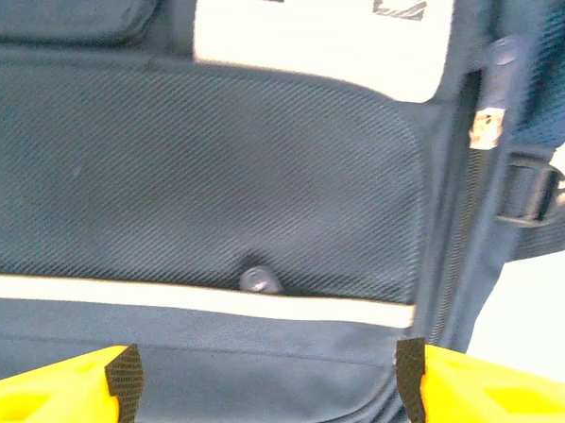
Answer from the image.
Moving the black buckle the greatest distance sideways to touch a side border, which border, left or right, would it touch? left
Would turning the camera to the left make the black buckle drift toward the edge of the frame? yes
